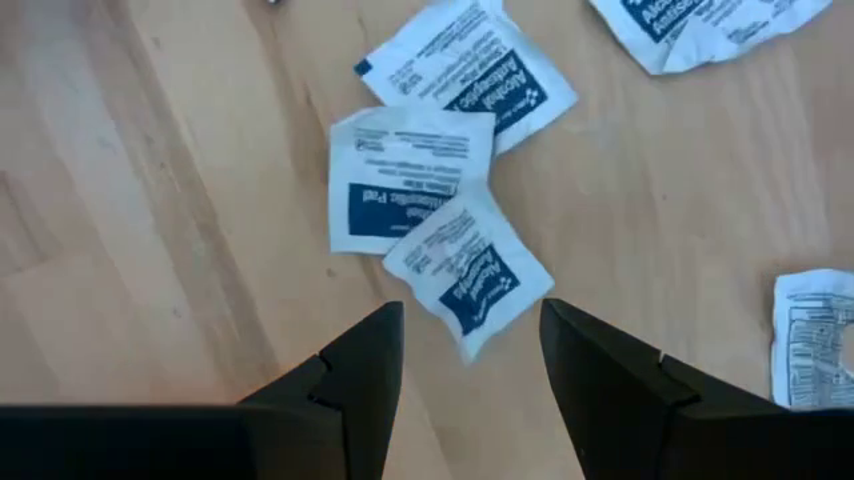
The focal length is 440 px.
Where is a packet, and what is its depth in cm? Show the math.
Position in the image: (410, 152)
Edge pixels: (330, 177), (474, 183)
Apparent size = √((474 − 330)² + (183 − 177)²) = 144 px
Actual size ≈ 4.6 cm
Depth = focal length × actual size / apparent size = 440 × 4.6 / 144 = 14.1 cm
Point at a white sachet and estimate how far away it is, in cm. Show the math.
Position in the image: (475, 278)
Edge pixels: (428, 218), (514, 318)
Apparent size = √((514 − 428)² + (318 − 218)²) = 132 px
Actual size ≈ 4.4 cm
Depth = focal length × actual size / apparent size = 440 × 4.4 / 132 = 14.7 cm
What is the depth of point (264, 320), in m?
0.157
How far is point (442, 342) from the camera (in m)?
0.151
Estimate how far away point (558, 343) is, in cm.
9.3
